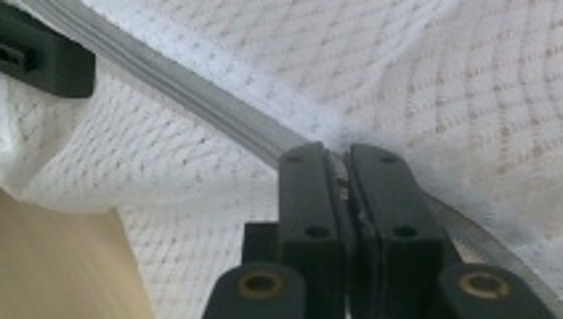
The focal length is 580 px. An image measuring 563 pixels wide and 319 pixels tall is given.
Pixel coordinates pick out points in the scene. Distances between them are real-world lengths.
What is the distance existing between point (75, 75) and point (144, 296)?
9.2 cm

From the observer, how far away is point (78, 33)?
0.172 metres

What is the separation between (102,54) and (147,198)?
49 mm

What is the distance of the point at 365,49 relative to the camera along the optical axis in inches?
6.50

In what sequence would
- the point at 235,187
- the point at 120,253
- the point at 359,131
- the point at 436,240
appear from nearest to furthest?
1. the point at 436,240
2. the point at 359,131
3. the point at 235,187
4. the point at 120,253

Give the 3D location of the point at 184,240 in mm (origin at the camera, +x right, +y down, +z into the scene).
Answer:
(-33, 27, 196)

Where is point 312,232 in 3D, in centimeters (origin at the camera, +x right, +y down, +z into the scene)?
(0.4, 1.0, 7.9)

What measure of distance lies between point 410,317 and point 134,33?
0.119m

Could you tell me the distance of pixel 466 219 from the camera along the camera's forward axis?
11.3cm

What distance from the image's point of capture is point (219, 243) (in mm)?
185

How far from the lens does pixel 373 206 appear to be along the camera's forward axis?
0.082 m

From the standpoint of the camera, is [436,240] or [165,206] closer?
[436,240]

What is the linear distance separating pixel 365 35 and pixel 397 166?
8.3 cm

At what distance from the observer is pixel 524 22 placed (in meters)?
0.154

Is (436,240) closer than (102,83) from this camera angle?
Yes

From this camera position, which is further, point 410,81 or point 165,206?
point 165,206

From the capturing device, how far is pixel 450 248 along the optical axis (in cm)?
7.8

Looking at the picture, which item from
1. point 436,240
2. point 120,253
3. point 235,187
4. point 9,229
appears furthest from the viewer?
point 9,229

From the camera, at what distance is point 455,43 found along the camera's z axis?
0.157 metres

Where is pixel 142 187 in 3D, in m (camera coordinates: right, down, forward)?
(-0.045, 0.009, 0.185)

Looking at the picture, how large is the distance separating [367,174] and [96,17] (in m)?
0.110

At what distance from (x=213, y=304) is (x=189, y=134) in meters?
0.109

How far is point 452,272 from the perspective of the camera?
0.071m
